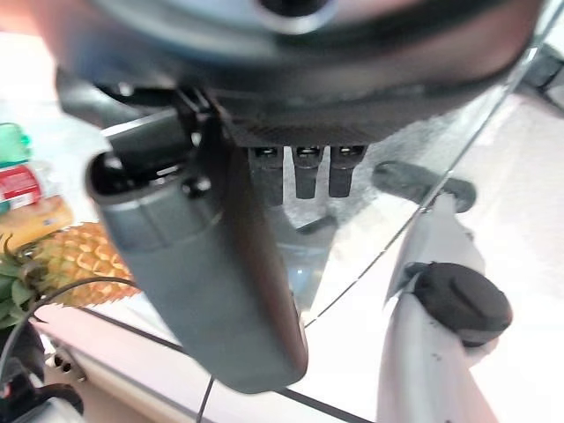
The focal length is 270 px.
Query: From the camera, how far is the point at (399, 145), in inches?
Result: 21 in from the camera.
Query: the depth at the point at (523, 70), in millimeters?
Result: 369 mm.
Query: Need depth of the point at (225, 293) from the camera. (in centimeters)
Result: Approximately 5 cm.
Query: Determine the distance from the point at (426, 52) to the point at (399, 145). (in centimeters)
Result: 55 cm
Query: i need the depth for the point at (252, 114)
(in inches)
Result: About 2 in.
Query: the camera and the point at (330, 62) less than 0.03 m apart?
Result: No.
